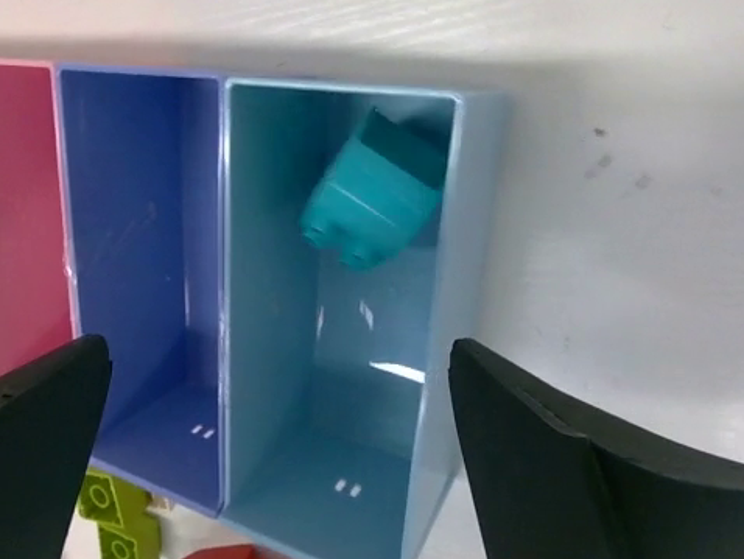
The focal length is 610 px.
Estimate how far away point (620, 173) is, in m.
0.205
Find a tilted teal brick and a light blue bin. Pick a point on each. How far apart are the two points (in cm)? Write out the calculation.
Tilted teal brick: at (368, 192), depth ≈ 20.2 cm
Light blue bin: at (318, 433), depth ≈ 28.9 cm
Difference across the image ≈ 10.3 cm
Depth difference = 28.9 - 20.2 = 8.7 cm
Distance = √(difference across the image² + depth difference²) = √(10.3² + 8.7²) = 13.5 cm
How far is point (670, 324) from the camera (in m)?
0.210
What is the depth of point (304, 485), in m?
0.255
